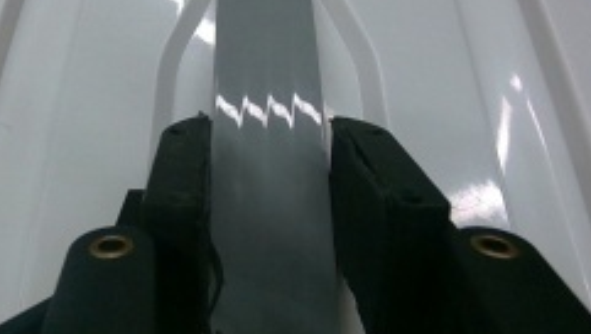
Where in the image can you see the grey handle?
(268,126)

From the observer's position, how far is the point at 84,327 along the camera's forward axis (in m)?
0.05

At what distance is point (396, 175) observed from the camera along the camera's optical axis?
0.273 ft

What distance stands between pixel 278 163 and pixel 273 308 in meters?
0.03

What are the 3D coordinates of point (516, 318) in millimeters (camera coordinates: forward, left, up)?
(61, -23, -16)

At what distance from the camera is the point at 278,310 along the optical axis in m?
0.09

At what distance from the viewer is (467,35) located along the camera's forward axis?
0.14m

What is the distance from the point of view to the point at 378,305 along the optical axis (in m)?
0.08

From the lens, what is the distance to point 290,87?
0.12m

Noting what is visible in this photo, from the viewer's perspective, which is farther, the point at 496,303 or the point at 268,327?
the point at 268,327

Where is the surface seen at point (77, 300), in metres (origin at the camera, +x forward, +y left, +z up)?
(0.057, 0.024, -0.015)

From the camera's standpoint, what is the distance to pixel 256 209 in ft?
0.32

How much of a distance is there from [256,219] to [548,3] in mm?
92

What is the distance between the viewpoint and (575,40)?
0.13 metres

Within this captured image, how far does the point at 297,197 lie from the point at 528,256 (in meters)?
0.04

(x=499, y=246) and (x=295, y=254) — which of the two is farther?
(x=295, y=254)
